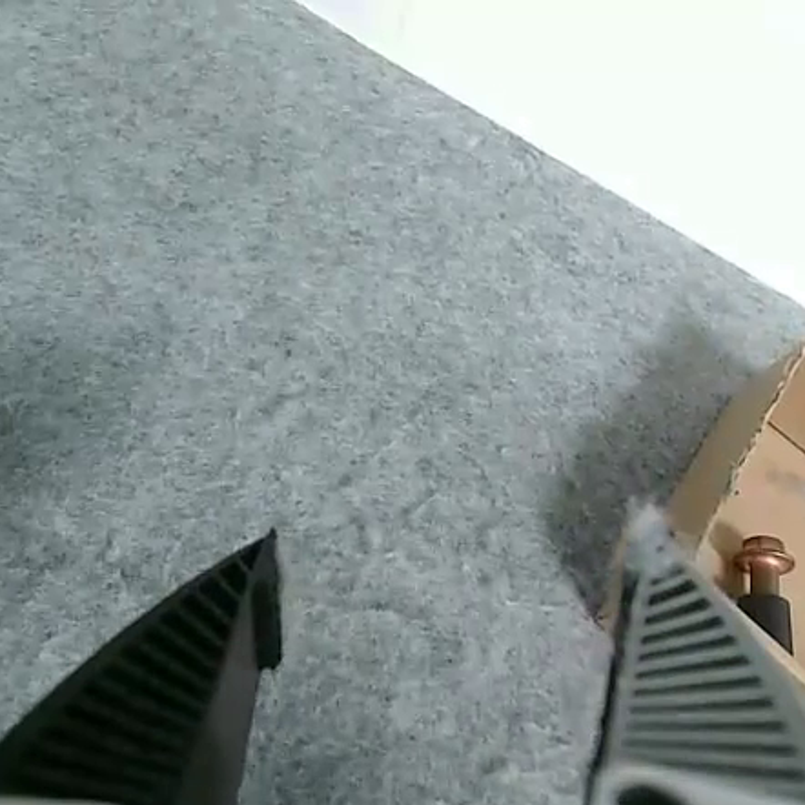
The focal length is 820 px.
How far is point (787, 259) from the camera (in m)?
0.41
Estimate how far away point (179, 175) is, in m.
0.32
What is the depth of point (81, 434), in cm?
25.7
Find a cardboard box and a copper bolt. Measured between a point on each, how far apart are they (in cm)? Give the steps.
Cardboard box: at (804, 463), depth ≈ 36.0 cm
Copper bolt: at (762, 556), depth ≈ 30.9 cm
Gap in the image plane ≈ 5.6 cm
Depth gap = 36.0 - 30.9 = 5.1 cm
Distance = sqrt(gap in the image plane^2 + depth gap^2) = sqrt(5.6^2 + 5.1^2) = 7.6 cm
